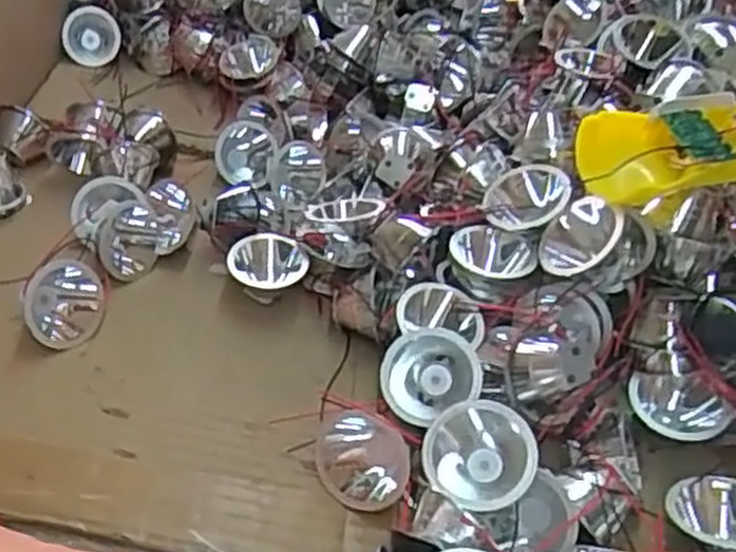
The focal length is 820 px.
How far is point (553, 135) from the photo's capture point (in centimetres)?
45.2

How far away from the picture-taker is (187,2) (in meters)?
0.581

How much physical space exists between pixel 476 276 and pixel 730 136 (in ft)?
0.411

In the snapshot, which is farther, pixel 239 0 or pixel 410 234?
pixel 239 0

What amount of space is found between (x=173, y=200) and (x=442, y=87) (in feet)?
0.689

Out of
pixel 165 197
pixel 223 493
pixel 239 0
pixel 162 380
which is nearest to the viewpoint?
pixel 223 493

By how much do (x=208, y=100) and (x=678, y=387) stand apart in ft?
1.191

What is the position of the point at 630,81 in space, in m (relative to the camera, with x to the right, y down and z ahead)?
(0.134, -0.101, 0.465)

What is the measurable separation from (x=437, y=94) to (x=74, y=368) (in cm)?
30.6

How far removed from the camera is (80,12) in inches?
22.55

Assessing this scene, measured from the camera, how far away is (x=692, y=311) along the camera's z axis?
393 mm

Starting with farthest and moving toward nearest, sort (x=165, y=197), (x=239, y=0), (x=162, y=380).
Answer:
(x=239, y=0), (x=165, y=197), (x=162, y=380)

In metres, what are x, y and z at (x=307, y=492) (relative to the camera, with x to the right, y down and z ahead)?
(-0.028, 0.097, 0.365)

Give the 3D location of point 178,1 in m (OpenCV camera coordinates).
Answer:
(-0.137, -0.195, 0.581)

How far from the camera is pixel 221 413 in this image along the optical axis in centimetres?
38.8

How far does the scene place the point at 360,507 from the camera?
1.195 feet

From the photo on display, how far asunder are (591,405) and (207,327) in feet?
0.633

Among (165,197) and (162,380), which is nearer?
(162,380)

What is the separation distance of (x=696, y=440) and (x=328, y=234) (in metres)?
0.200

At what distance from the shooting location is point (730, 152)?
1.310 feet

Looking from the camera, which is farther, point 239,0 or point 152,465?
point 239,0

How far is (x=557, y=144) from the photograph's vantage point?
45.0cm

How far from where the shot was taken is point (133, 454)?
1.170 feet
